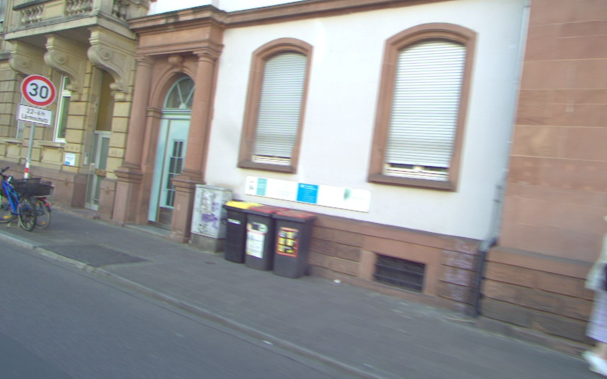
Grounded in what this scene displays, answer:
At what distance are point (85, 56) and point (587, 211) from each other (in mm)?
12484

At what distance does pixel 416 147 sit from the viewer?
672cm

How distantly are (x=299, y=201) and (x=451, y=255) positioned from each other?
117 inches

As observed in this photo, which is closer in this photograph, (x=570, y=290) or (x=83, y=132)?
(x=570, y=290)

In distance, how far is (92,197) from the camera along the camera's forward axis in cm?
1189

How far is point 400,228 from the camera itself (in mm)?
6505

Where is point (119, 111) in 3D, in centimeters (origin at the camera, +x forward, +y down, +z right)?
(1095, -191, -466)

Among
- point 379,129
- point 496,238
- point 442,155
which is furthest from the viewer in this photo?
point 379,129

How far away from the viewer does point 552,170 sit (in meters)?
4.94

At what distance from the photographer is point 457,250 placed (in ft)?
19.4

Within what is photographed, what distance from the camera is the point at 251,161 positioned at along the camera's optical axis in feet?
28.7

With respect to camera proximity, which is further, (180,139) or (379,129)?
(180,139)

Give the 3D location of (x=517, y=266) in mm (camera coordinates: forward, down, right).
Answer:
(5022, 923, 2678)

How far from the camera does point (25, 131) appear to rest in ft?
46.6

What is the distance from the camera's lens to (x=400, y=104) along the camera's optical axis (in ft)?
22.7

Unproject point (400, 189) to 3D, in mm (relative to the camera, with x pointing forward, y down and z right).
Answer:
(6617, 9, 1568)

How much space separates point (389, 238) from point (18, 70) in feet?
39.9

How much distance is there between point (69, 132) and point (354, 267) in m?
9.69

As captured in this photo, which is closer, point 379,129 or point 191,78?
point 379,129

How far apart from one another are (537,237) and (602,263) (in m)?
0.89

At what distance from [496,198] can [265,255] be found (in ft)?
12.5

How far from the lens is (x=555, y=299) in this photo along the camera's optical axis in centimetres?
472

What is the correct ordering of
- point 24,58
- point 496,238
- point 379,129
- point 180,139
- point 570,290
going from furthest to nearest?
point 24,58, point 180,139, point 379,129, point 496,238, point 570,290
